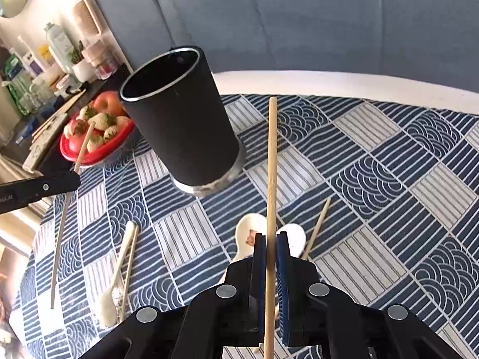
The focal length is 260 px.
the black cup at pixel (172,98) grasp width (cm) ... 9.6
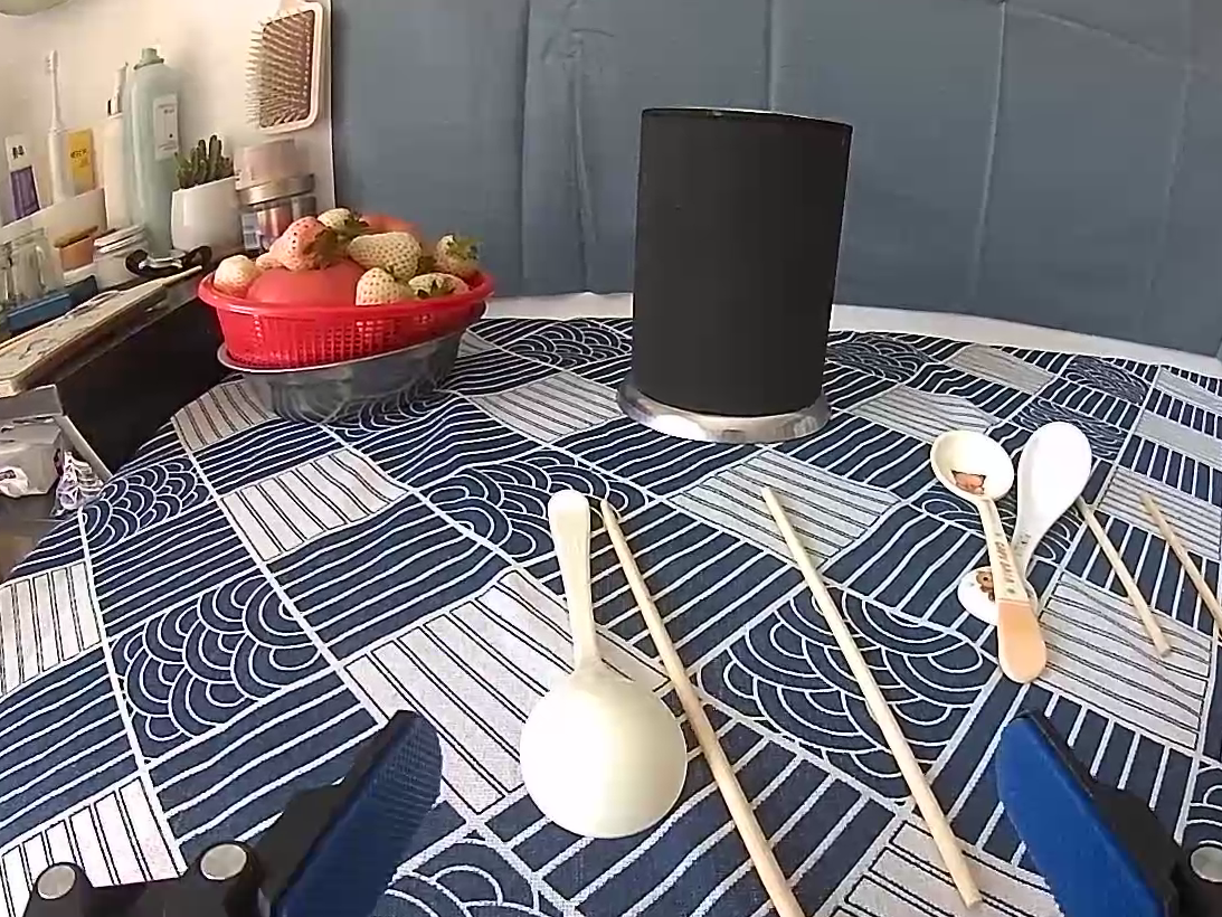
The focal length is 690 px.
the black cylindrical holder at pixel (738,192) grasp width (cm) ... 10.0
